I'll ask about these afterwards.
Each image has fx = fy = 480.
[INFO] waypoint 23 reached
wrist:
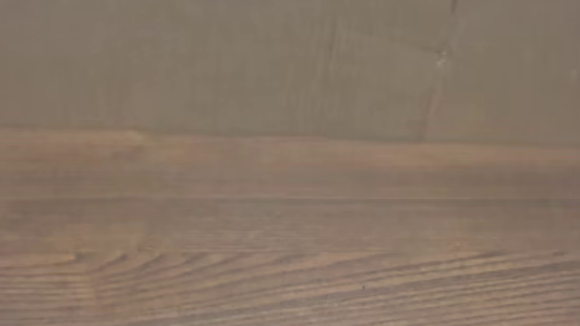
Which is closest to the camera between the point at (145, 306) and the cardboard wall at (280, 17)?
point at (145, 306)
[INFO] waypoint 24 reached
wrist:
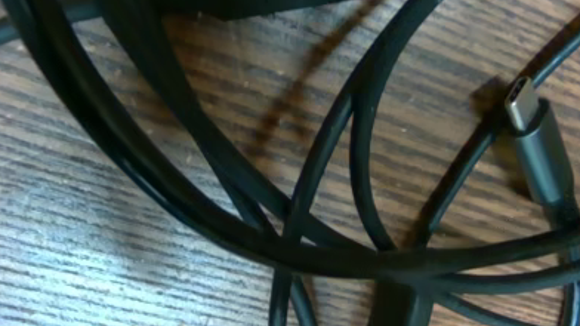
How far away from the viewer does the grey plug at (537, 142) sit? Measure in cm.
9.7
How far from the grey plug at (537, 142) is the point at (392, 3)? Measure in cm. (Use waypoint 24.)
4.0
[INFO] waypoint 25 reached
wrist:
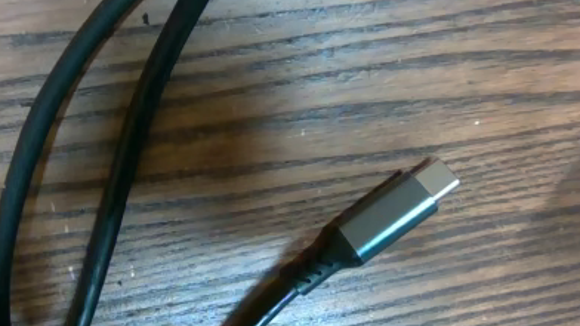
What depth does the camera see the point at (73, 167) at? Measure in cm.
9.9
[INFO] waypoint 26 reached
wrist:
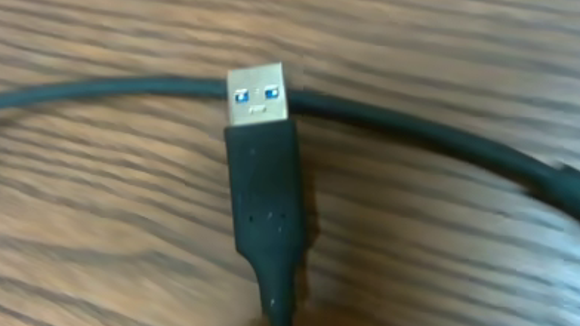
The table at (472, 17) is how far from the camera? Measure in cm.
9.9
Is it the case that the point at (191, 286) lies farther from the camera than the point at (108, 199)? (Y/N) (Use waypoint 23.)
N
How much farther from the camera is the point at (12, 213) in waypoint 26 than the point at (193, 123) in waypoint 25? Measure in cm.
2.6
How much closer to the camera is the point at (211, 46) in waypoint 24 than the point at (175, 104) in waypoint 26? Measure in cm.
2.5
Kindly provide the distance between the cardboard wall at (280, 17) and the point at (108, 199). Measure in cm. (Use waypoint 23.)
28.8
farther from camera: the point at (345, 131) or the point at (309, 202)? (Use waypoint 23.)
point at (345, 131)
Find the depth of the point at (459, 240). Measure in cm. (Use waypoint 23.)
45.2
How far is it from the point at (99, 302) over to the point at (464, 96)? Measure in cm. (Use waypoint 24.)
9.4
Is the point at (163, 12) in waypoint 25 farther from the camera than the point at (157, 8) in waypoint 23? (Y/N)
N
